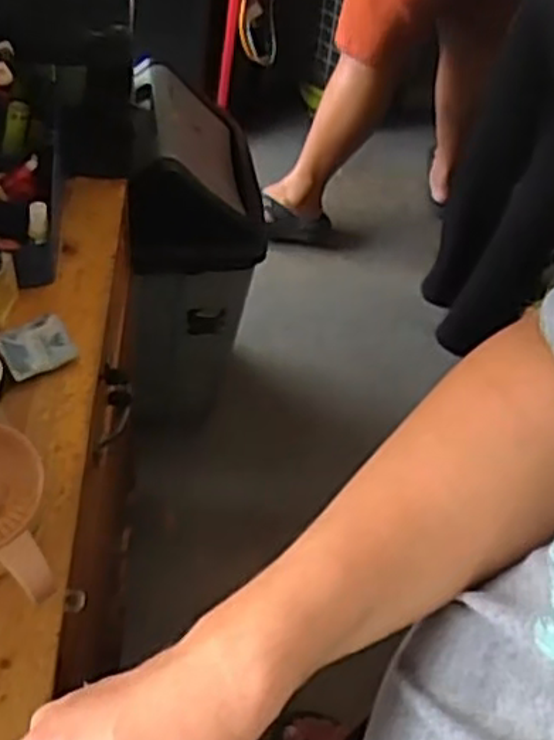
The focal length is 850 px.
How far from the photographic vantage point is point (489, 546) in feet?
1.262

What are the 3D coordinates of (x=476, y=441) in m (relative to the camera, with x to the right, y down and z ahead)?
(0.088, 0.031, 0.392)

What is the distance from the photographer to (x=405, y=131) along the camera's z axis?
2.363m

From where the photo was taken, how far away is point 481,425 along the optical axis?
15.51 inches

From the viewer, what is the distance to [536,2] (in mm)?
1348

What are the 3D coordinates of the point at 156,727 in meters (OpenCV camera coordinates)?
(-0.047, 0.137, 0.327)

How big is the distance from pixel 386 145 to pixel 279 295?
1.925 ft

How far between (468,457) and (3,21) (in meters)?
0.646

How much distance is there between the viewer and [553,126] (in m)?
1.468

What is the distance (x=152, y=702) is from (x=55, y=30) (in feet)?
2.184

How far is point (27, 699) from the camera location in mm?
589

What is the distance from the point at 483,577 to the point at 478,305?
1.511m

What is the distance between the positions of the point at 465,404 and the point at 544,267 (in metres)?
1.487

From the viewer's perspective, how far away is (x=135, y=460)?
154.0 centimetres

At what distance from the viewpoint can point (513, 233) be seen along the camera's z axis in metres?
1.721

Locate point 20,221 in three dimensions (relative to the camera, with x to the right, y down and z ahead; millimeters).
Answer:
(-254, -147, 814)

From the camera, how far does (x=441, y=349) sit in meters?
1.918

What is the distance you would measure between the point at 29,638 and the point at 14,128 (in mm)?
470
